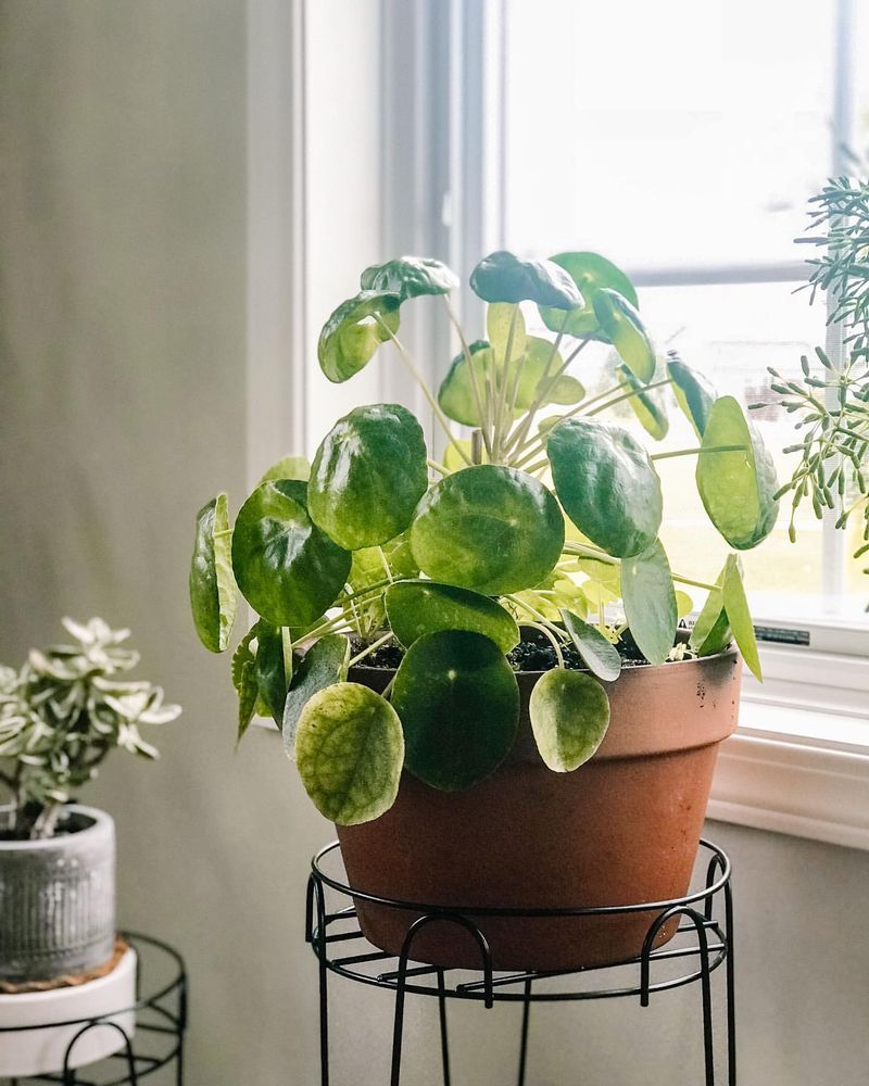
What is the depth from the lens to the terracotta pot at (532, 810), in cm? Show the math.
Edge pixels: (339, 828), (704, 825)
Actual span across the view ≈ 23.4 cm
Span in the image = sqrt((704 - 339)^2 + (828 - 825)^2) = 365 px
Focal length ≈ 1190 px
Depth = focal length * actual span / span in the image = 1190 * 23.4 / 365 = 76.3 cm
